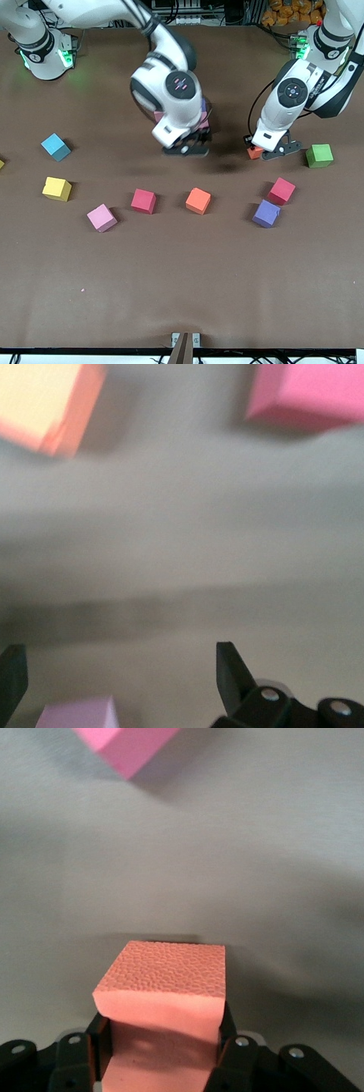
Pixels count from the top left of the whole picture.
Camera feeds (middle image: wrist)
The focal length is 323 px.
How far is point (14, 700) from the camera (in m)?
0.134
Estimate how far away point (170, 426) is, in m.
0.233
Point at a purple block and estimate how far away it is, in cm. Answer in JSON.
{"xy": [80, 714], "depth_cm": 26.3}
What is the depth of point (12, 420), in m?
0.173
